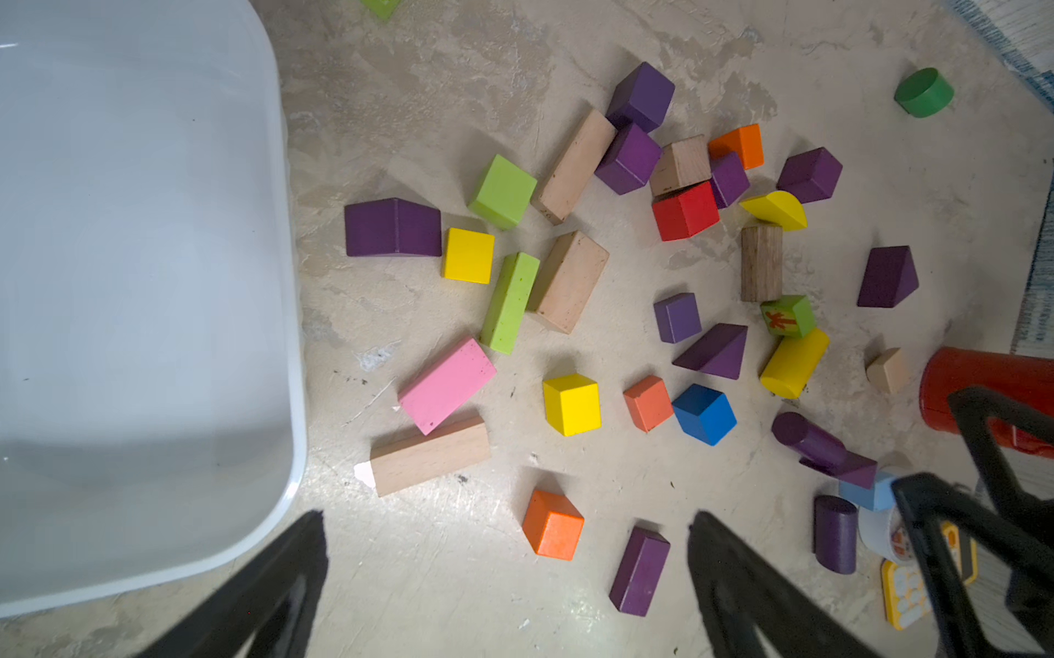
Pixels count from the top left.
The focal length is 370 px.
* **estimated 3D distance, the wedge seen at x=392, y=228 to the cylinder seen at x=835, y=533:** 461 millimetres
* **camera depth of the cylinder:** 345 millimetres
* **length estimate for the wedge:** 55 millimetres
